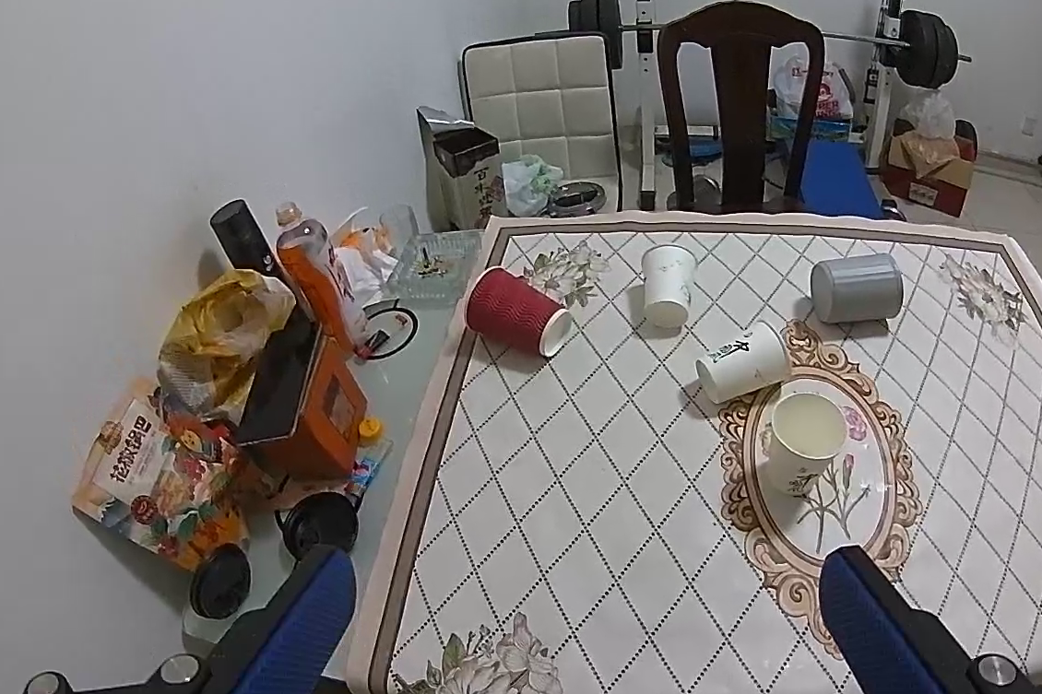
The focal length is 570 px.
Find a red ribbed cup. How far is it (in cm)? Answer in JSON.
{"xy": [504, 310], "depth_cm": 65.0}
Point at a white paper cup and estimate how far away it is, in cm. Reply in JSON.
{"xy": [751, 363], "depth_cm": 57.5}
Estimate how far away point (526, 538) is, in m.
0.535
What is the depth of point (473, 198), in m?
1.237
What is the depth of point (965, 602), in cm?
42.4
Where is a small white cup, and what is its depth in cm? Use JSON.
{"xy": [807, 434], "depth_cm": 47.6}
